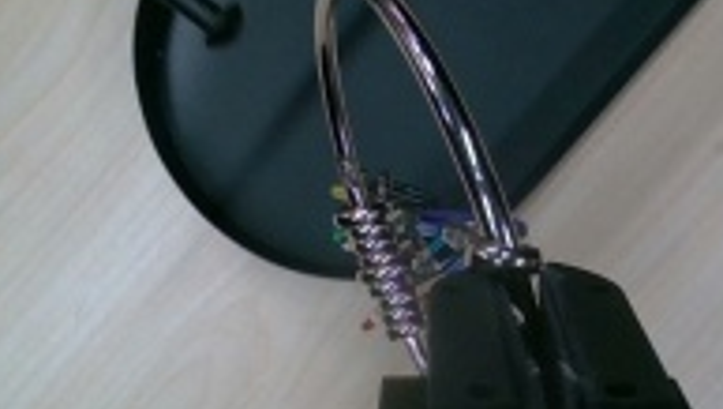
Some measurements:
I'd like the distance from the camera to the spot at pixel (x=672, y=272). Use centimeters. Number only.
31.9
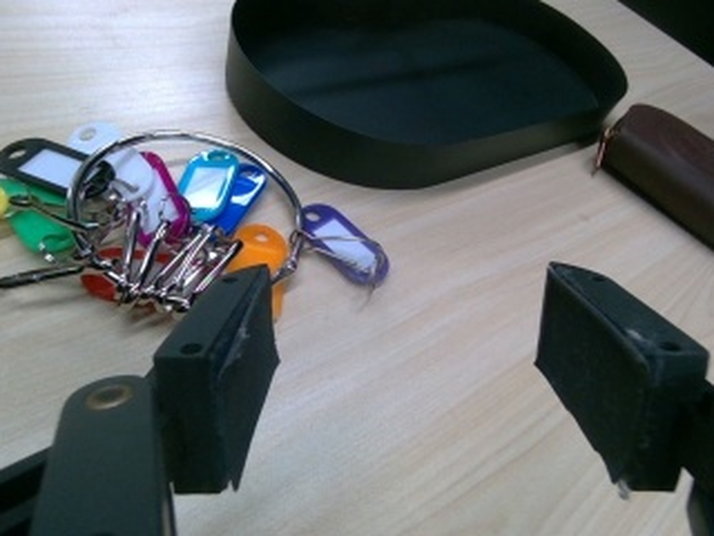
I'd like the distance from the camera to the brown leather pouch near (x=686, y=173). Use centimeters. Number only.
28.4
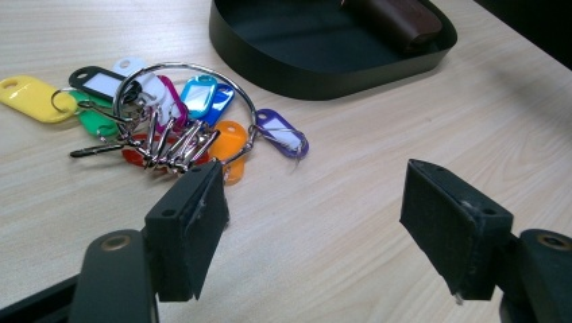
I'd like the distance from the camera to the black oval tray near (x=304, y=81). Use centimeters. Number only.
21.9
